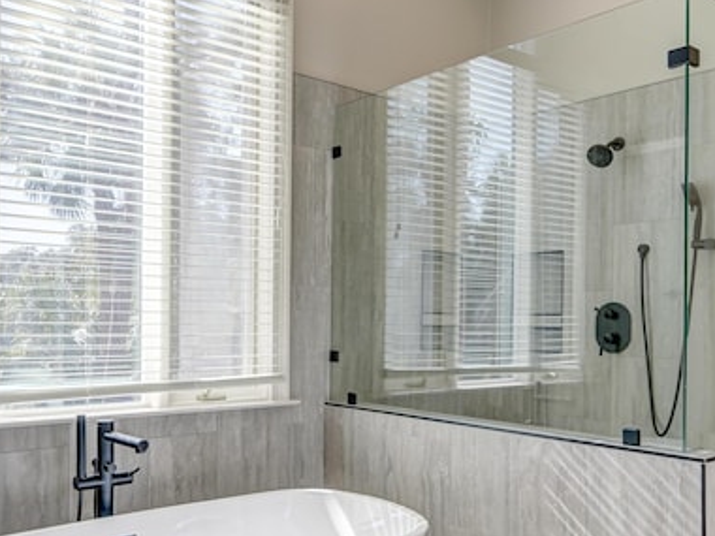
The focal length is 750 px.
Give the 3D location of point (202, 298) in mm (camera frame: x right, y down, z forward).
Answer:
(-593, 115, 2842)

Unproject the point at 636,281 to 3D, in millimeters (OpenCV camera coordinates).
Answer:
(885, 45, 2457)

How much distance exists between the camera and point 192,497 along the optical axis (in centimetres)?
279

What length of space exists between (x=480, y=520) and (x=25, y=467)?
5.11ft

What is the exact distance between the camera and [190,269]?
111 inches

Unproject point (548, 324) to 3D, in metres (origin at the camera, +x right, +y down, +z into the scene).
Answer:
(0.68, 0.21, 2.75)

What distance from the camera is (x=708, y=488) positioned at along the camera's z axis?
211 cm

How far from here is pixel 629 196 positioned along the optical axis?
2.59 m

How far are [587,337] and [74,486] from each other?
5.86 ft

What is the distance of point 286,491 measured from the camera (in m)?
2.68

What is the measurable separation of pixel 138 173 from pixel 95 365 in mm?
702

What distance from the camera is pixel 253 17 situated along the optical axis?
3037mm

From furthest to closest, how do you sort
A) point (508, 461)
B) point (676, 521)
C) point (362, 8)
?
point (362, 8) → point (508, 461) → point (676, 521)

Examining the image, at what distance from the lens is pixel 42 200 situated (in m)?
2.45

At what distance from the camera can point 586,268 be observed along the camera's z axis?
2.65 metres

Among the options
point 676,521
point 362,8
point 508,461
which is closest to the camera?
point 676,521

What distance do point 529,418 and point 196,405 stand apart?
4.02ft

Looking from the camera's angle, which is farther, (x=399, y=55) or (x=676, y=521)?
(x=399, y=55)

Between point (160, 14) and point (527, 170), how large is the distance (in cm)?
146

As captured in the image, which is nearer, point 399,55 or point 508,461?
point 508,461

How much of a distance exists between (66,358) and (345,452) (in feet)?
4.10

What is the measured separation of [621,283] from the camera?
252 cm

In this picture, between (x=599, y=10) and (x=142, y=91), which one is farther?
(x=599, y=10)
